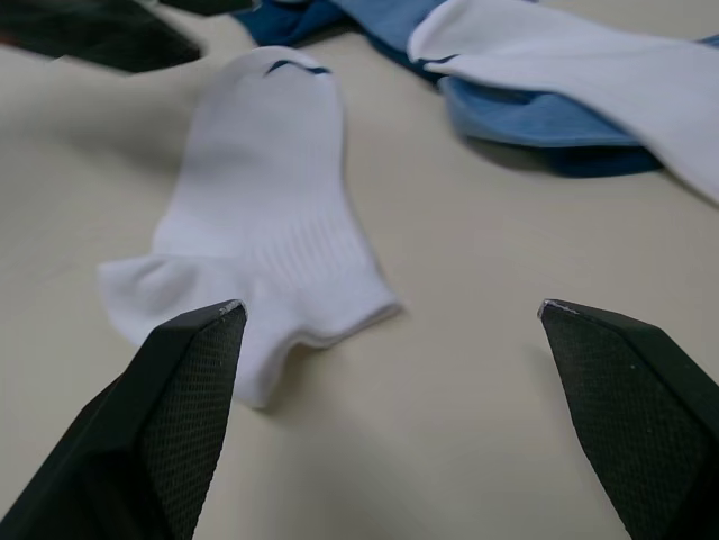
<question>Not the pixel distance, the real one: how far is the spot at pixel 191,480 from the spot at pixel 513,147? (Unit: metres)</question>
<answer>0.176 metres</answer>
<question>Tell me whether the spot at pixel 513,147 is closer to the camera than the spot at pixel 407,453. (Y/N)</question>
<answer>N</answer>
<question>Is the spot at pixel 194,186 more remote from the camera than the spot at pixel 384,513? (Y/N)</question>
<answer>Y</answer>
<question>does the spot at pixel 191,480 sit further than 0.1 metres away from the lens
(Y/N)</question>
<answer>N</answer>
